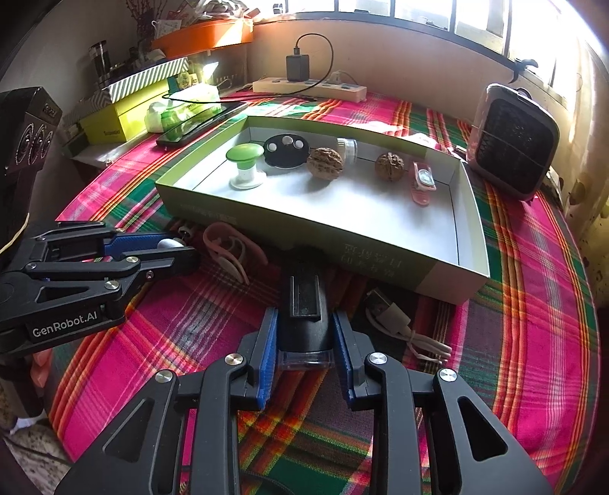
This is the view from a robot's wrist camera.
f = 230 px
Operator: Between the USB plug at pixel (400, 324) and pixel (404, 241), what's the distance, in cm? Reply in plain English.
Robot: The direct distance between the USB plug at pixel (400, 324) and pixel (404, 241) works out to 7.1 centimetres.
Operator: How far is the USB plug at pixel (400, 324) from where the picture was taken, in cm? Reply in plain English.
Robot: Seen from the camera, the USB plug at pixel (400, 324) lies at a depth of 11.3 centimetres.
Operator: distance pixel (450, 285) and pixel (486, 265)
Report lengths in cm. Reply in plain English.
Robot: In the real scene, pixel (450, 285) and pixel (486, 265) are separated by 2.6 centimetres, point to point.
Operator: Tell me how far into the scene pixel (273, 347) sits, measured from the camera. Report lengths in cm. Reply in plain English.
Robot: From where the picture was taken, pixel (273, 347) is about 9.4 centimetres away.
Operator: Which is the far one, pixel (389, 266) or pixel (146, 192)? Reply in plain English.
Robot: Ranking pixel (389, 266) and pixel (146, 192) by depth, the farther comes out as pixel (146, 192).
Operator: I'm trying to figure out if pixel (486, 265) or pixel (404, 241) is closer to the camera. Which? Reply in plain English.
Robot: From the camera's viewpoint, the closer of pixel (486, 265) and pixel (404, 241) is pixel (486, 265).
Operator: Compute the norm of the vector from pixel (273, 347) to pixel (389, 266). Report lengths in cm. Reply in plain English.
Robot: A string stretched from pixel (273, 347) to pixel (389, 266) would measure 7.6 centimetres.
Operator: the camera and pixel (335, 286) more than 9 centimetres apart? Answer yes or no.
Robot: Yes.
